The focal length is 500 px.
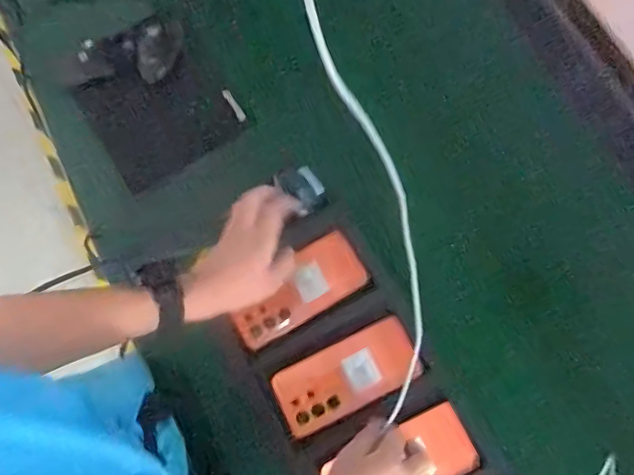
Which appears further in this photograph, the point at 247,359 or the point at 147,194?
the point at 147,194

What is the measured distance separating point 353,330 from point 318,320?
0.142 ft

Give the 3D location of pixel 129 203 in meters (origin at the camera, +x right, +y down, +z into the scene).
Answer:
(-0.285, -0.052, 0.776)

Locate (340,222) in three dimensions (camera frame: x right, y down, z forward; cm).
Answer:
(3.0, -1.9, 63.4)

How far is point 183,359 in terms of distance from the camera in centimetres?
59.0

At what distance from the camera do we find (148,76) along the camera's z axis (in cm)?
71.5

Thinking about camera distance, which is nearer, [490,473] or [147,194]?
[490,473]

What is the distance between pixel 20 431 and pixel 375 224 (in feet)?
1.440

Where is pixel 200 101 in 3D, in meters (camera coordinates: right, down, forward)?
(-0.171, -0.201, 0.747)

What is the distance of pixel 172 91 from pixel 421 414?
0.553m

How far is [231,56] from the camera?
73.6cm

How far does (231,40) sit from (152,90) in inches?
5.25

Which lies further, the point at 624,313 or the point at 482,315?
the point at 482,315

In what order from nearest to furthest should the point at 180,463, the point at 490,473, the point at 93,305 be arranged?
the point at 93,305 < the point at 180,463 < the point at 490,473

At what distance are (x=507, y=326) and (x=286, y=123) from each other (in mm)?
437

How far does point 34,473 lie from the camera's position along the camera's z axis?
25.9cm

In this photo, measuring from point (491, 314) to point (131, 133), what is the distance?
558 millimetres

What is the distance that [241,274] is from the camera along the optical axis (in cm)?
51.5

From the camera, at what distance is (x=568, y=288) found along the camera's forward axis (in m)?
0.548

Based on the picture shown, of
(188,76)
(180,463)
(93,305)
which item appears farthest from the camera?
(188,76)

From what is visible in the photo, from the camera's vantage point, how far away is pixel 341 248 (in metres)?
0.629

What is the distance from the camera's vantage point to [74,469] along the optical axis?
0.925ft

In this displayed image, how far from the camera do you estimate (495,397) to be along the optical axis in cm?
56.3
